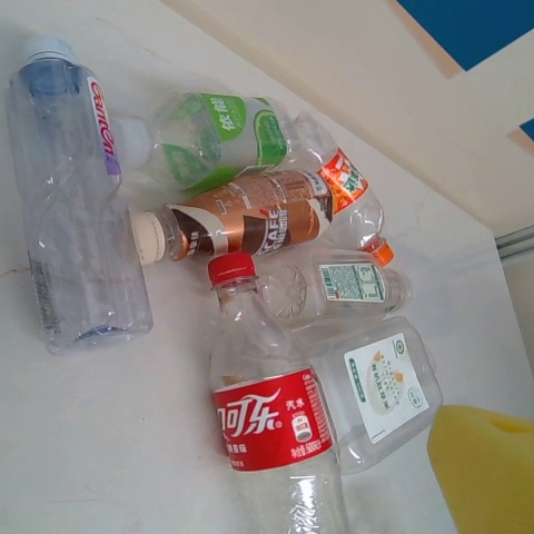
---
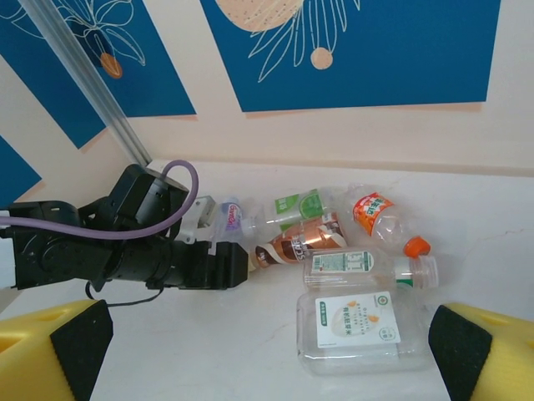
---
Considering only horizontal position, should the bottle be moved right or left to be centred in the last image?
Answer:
Left
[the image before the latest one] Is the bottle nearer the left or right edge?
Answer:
Left
